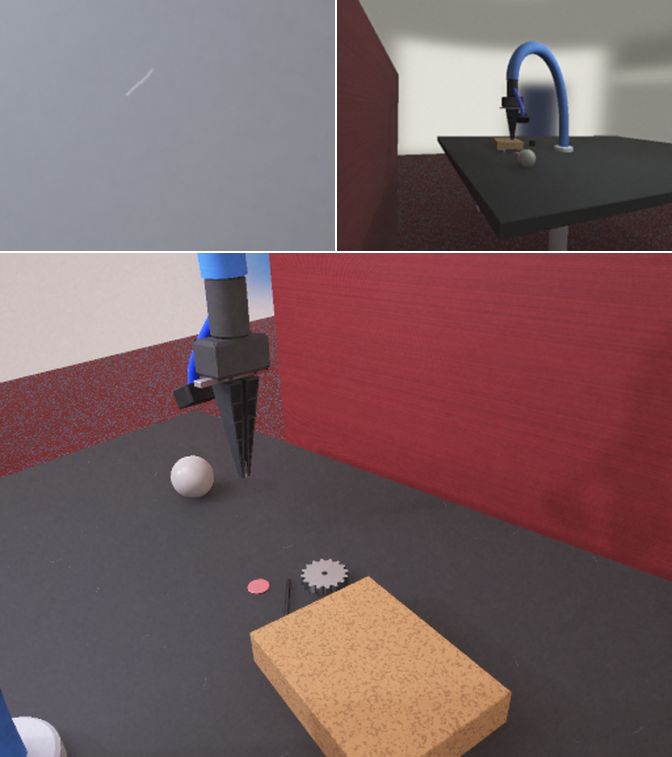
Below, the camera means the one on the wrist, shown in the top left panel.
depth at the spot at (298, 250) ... 169 millimetres
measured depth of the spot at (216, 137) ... 153 millimetres
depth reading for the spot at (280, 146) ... 156 millimetres
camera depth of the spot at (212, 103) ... 150 millimetres
